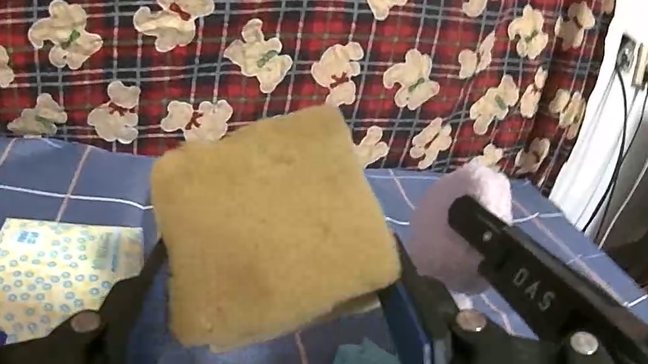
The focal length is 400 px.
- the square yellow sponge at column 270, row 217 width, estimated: 5.6 centimetres
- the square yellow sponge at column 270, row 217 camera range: 10.0 centimetres
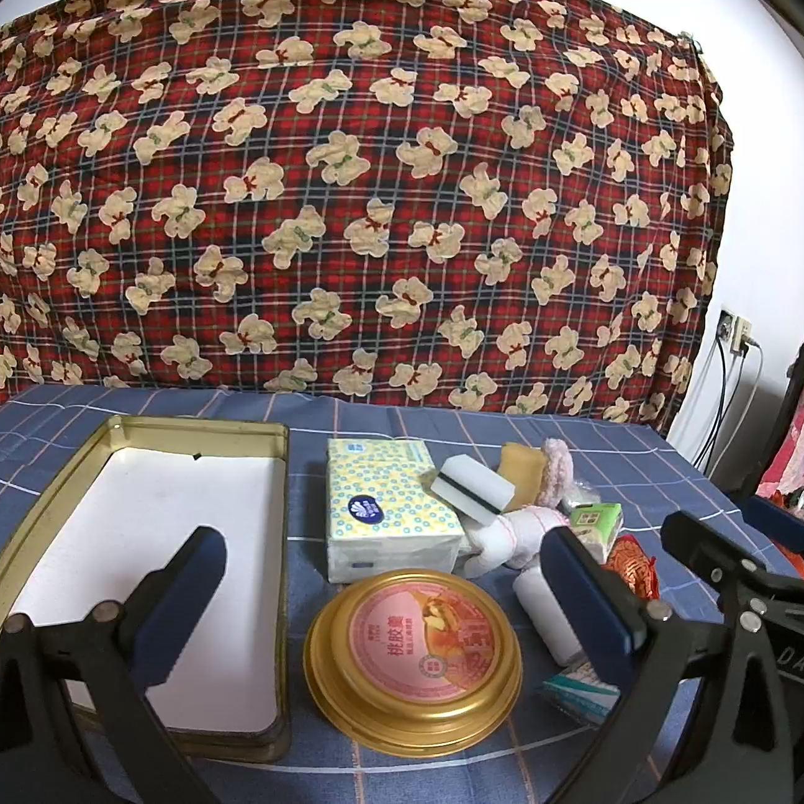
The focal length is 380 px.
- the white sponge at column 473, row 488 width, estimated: 5.3 centimetres
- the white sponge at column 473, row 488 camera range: 25.5 centimetres
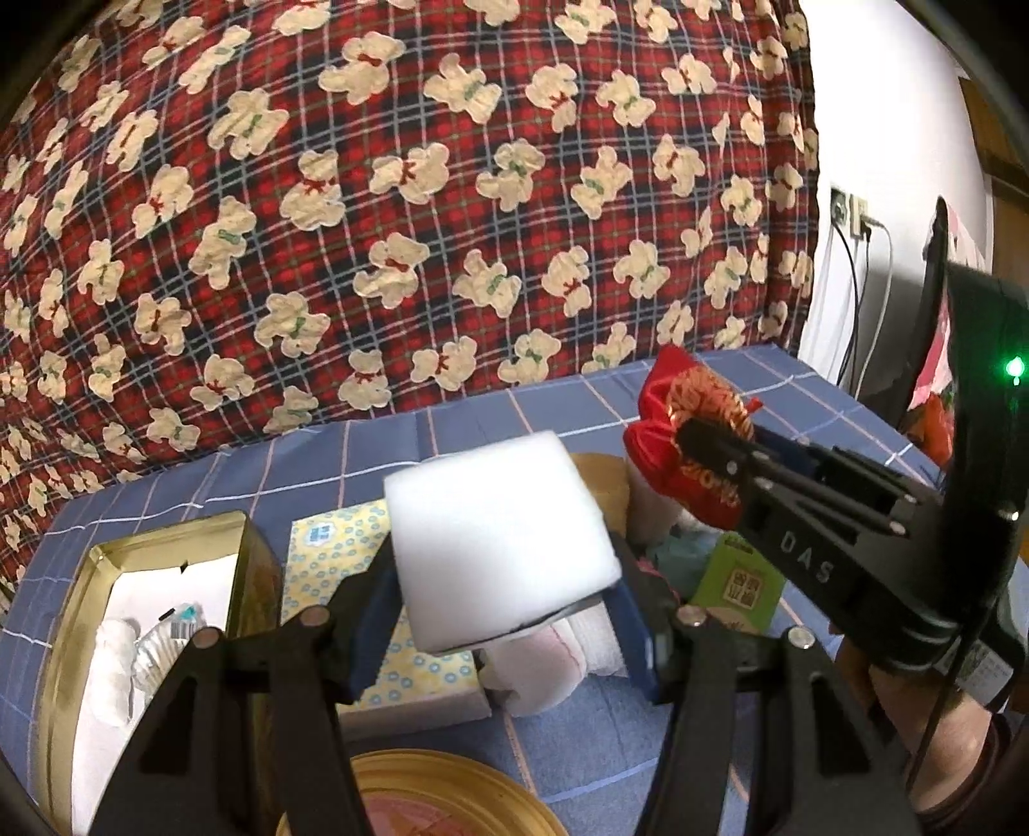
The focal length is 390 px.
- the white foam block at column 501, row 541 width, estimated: 5.6 centimetres
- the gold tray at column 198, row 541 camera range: 22.3 centimetres
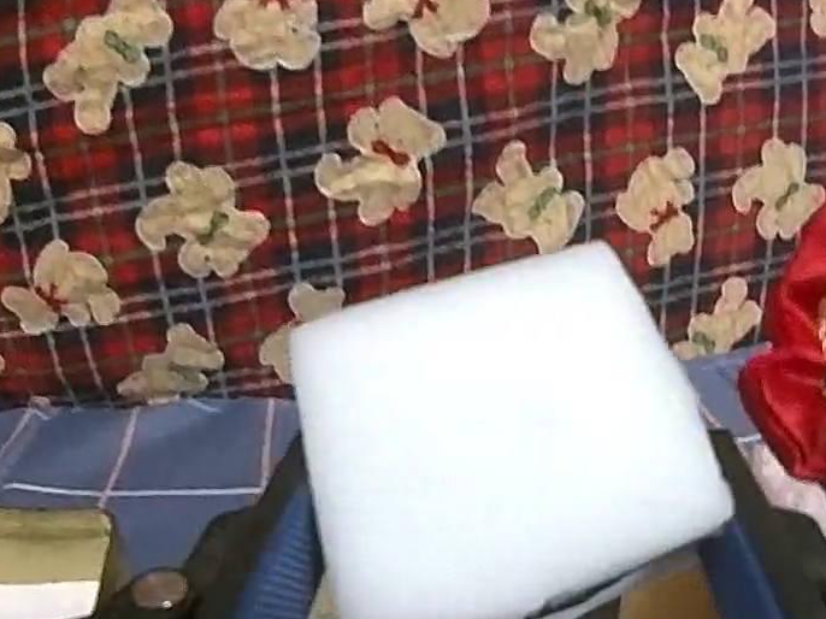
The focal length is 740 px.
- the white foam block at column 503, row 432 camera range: 10.0 centimetres
